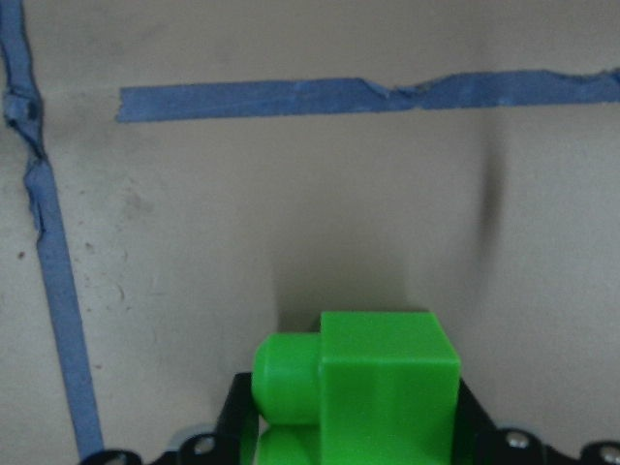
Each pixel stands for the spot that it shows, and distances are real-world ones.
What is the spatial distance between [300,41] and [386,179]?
4.8 centimetres

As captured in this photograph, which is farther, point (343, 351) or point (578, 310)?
point (578, 310)

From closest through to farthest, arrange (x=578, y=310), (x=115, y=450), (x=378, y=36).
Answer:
(x=115, y=450) → (x=378, y=36) → (x=578, y=310)

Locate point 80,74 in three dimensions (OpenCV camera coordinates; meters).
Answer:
(-0.069, -0.047, 0.134)

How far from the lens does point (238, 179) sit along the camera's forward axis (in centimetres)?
14.1

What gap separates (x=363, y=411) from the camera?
0.396ft

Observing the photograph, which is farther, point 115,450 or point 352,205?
point 352,205

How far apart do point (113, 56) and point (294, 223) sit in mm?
73

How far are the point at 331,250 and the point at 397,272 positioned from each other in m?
0.023

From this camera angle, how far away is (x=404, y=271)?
14.8cm

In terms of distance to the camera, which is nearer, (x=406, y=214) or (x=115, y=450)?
(x=115, y=450)

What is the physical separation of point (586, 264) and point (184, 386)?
0.469 ft

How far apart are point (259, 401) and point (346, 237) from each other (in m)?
0.056

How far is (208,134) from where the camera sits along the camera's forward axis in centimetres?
13.8

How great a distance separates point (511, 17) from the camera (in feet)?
0.419

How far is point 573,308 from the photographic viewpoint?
0.150 metres

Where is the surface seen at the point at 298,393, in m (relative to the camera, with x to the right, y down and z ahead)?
(-0.004, 0.045, 0.127)

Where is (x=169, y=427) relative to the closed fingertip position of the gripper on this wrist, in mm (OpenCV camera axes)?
(-65, 14, 6)

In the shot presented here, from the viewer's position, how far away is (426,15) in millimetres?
128

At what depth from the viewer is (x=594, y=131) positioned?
0.444 ft

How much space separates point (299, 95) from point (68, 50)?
0.228 feet

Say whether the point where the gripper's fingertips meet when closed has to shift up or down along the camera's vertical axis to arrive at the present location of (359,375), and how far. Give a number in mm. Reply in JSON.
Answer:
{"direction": "up", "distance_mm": 20}

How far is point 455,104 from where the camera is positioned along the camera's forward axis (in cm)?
13.4

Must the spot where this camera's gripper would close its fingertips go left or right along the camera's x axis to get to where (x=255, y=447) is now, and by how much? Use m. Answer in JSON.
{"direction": "left", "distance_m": 0.030}

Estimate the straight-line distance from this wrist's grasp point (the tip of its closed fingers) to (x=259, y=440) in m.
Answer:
0.036

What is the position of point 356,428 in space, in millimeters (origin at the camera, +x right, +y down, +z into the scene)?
(12, 53, 122)

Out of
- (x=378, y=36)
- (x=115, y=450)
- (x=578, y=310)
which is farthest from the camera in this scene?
(x=578, y=310)
